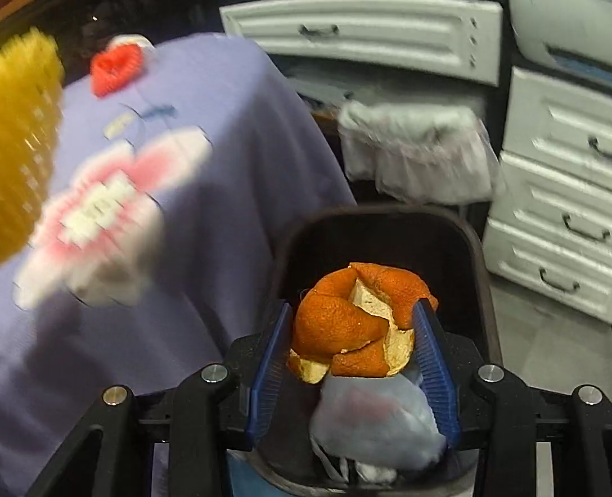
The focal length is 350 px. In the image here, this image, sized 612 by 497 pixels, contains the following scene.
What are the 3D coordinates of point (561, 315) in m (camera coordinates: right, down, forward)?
(0.659, 0.193, 0.718)

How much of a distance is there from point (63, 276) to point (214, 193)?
0.358 feet

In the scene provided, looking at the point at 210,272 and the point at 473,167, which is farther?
the point at 473,167

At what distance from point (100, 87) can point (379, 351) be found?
469 millimetres

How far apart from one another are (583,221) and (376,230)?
466 millimetres

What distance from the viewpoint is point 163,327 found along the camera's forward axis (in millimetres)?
184

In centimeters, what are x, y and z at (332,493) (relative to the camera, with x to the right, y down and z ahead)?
(1.2, 17.3, 19.8)

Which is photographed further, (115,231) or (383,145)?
(383,145)

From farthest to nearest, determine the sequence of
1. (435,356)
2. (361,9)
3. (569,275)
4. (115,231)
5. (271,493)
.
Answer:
1. (569,275)
2. (361,9)
3. (271,493)
4. (115,231)
5. (435,356)

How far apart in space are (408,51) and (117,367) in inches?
25.82

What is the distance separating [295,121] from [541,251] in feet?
2.023

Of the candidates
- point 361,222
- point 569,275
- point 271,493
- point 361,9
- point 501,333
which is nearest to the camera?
point 271,493

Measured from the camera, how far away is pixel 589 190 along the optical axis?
1.521ft

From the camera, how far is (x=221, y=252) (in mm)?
242

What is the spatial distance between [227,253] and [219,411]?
0.600 feet

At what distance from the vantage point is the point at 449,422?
2.65 inches

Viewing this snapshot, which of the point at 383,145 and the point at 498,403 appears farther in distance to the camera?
the point at 383,145

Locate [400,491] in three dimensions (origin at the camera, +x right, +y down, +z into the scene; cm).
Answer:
(5.8, 17.1, 19.1)

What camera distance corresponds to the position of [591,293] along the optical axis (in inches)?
23.07

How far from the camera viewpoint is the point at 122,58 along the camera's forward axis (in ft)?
1.194

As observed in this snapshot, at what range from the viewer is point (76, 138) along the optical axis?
1.018 ft

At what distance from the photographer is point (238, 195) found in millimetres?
241

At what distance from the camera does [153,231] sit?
175 millimetres
